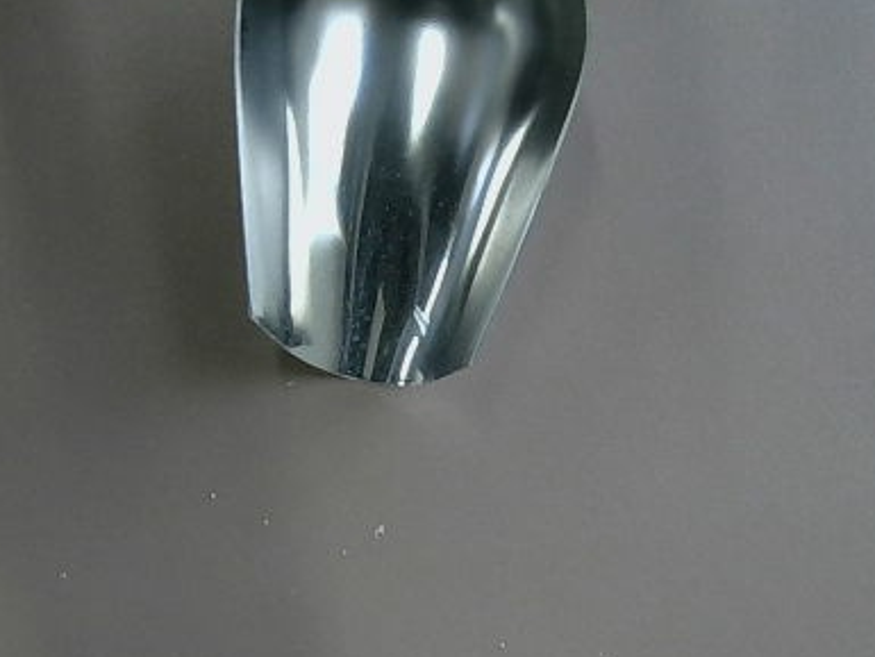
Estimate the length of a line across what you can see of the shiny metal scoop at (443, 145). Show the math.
True span: about 8.8 cm
Edge pixels: (242, 145), (557, 145)
Span in pixels = 557 - 242 = 315 px
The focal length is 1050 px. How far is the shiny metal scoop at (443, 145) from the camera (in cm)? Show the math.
Depth = focal length * true span / span in pixels = 1050 * 8.8 / 315 = 29.3 cm
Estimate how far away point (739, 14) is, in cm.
32.0
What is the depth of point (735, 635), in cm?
33.1
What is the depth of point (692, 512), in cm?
32.9
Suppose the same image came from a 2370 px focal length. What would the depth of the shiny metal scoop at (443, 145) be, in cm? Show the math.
Depth = focal length * true span / span in pixels = 2370 * 8.8 / 315 = 66.2 cm
